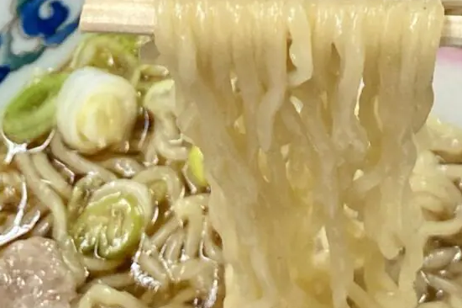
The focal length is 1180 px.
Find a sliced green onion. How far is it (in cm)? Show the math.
Position in the image: (113, 220)
Opposite edges: (81, 253), (145, 187)
Span in the image = sqrt((145 - 81)^2 + (253 - 187)^2) = 92 px
True span: about 2.1 cm
Distance from the camera = focal length * true span / span in the image = 1180 * 2.1 / 92 = 26.9 cm
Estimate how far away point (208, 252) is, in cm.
26.7
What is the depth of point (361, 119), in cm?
21.3
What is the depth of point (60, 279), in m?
0.26
